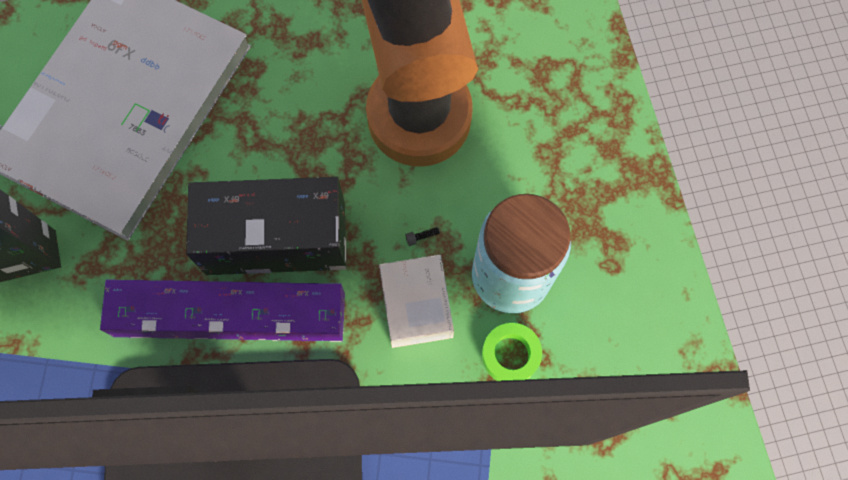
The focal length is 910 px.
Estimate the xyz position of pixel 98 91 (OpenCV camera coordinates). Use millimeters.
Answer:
(-308, -140, 857)

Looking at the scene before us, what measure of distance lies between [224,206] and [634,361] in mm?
385

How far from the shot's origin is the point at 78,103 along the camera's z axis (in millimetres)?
854

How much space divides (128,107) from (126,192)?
0.085m

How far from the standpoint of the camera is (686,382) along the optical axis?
1.141 feet

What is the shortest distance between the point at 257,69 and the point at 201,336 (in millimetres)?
270

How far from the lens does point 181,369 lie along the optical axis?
79.8 centimetres

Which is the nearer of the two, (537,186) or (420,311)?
(420,311)

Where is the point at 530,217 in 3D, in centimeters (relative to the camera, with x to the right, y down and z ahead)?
(8.3, -1.8, 70.6)

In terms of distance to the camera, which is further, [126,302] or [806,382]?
[806,382]

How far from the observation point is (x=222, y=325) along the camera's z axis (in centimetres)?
77.9

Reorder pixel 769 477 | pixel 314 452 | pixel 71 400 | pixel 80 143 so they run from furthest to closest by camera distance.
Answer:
pixel 80 143
pixel 769 477
pixel 314 452
pixel 71 400

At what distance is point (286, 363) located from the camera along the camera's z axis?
79.9 centimetres

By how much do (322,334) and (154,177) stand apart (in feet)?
0.716

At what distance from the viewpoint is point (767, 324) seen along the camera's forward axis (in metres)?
1.782

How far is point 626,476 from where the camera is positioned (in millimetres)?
783

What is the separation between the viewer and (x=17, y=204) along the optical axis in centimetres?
76.1

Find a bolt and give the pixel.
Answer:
(421,235)
